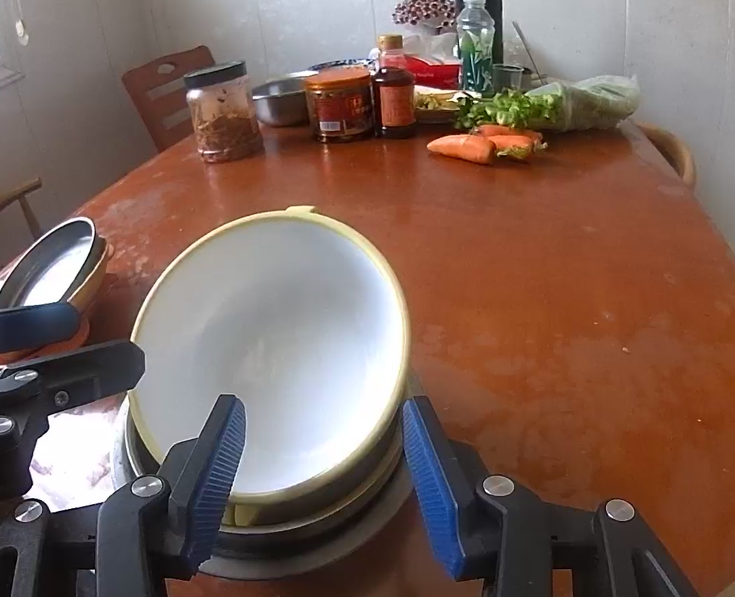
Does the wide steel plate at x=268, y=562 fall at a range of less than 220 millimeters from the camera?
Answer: Yes
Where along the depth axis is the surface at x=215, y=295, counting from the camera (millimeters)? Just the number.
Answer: 177
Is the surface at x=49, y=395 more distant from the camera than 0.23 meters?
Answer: No
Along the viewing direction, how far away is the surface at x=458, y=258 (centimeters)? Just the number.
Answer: 33.8
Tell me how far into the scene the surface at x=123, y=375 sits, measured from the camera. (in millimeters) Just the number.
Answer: 127
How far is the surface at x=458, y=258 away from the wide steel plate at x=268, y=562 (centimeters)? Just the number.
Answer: 27.2
